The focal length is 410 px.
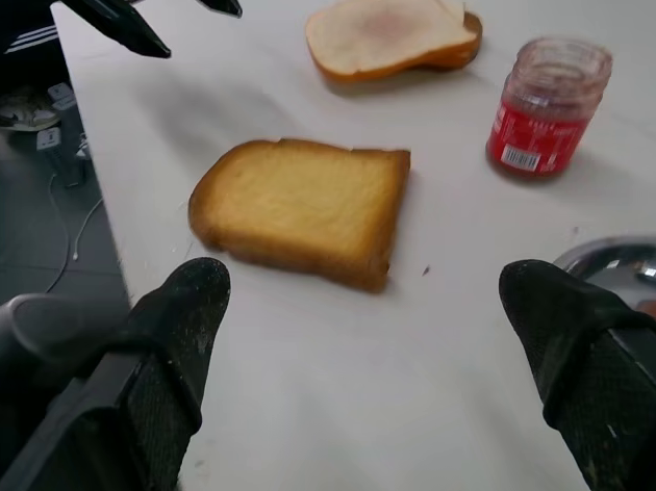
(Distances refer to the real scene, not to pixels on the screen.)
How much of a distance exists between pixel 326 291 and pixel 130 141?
23.8 cm

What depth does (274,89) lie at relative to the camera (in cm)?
39.4

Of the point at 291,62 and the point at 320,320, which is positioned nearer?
the point at 320,320

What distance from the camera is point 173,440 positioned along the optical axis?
0.225ft

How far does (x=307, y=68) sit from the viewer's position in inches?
16.36

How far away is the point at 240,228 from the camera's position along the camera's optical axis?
0.26 m

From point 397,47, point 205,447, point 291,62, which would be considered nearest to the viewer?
point 205,447

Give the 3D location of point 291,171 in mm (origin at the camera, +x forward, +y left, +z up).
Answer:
(293, 26, 53)

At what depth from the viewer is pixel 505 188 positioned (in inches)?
11.60

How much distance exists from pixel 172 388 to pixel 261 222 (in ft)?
0.65

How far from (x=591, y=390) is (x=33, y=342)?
1.309ft

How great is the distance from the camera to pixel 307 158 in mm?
300

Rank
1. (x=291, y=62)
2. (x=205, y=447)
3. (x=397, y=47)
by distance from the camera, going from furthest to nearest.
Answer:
(x=291, y=62) > (x=397, y=47) > (x=205, y=447)

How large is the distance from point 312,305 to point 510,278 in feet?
0.52

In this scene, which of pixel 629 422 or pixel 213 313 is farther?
pixel 213 313

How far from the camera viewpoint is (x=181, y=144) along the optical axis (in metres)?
0.35

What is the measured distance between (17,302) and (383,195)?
13.08 inches

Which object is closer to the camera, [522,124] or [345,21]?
[522,124]

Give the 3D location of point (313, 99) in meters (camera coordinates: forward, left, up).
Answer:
(0.380, 0.013, 0.136)

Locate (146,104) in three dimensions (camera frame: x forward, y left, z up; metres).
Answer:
(0.395, 0.177, 0.138)

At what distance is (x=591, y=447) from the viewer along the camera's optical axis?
69 mm

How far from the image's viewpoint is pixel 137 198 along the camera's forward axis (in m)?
0.31

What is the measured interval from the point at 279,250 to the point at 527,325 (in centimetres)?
17.8
